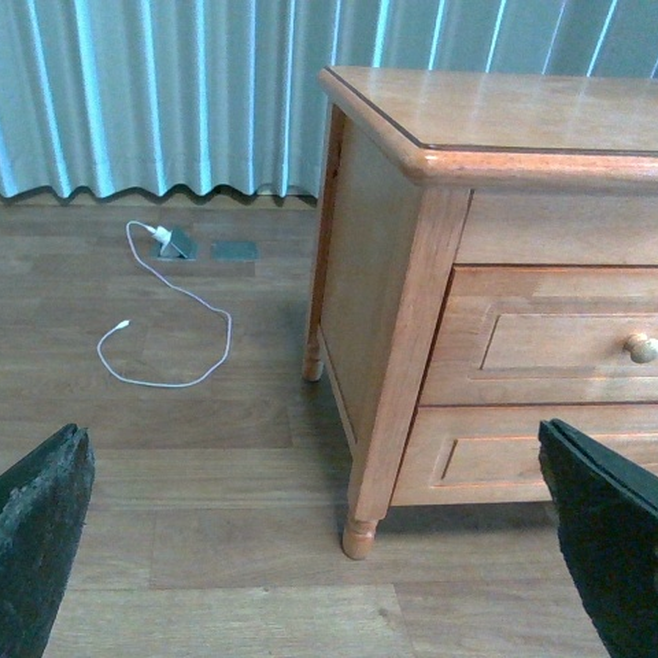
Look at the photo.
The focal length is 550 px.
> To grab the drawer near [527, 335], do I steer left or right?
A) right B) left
A
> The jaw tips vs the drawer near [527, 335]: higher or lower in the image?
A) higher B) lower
B
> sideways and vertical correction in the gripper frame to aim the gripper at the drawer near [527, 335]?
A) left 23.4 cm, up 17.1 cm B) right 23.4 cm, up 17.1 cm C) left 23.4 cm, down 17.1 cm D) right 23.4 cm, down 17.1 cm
D
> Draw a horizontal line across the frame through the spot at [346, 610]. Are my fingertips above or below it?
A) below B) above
B
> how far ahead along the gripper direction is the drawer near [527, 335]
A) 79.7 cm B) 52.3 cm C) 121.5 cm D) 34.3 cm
D
